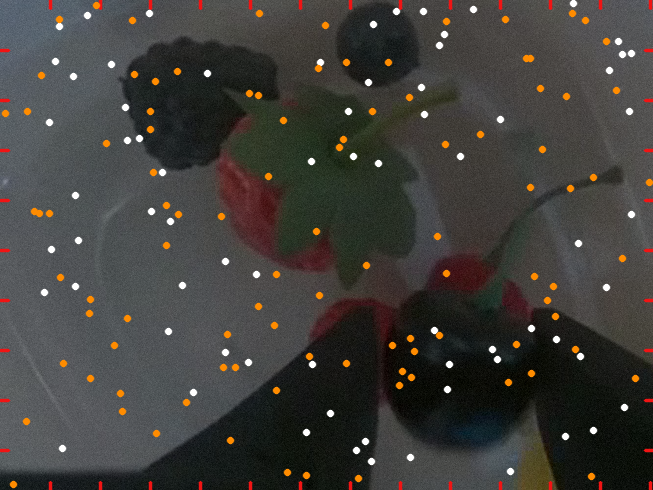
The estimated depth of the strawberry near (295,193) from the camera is 10.5 cm.
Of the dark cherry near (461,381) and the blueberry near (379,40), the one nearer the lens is the dark cherry.
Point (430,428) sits 9.5 cm from the camera.
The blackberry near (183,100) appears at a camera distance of 11.2 cm.
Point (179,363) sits 16.2 cm from the camera.
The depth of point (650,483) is 6.6 cm.
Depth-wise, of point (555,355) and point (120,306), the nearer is point (555,355).
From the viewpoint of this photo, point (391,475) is 16.4 cm away.
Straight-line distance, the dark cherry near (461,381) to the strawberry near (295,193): 4.0 cm.
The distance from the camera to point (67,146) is 14.5 cm.
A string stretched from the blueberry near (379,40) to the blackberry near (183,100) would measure 3.6 cm.
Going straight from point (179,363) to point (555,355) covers 10.1 cm.
